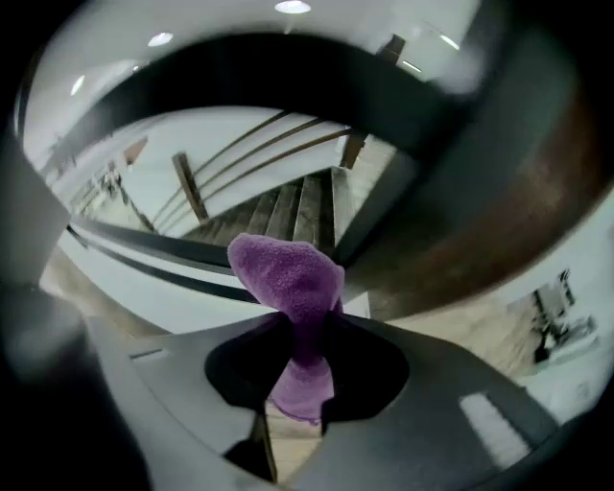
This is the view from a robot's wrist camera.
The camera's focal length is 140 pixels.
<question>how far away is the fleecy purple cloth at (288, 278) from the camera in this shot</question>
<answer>0.09 metres</answer>
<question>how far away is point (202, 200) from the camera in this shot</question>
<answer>1.79 metres</answer>
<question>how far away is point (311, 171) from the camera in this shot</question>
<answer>1.47 metres</answer>
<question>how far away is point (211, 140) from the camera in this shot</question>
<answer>1.19 metres</answer>
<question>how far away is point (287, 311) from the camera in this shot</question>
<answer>0.09 metres</answer>
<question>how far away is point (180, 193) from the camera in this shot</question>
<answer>1.66 metres</answer>
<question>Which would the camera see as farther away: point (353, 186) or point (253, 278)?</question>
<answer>Point (353, 186)</answer>
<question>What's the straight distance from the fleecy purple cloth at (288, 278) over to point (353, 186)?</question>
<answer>1.47 metres</answer>
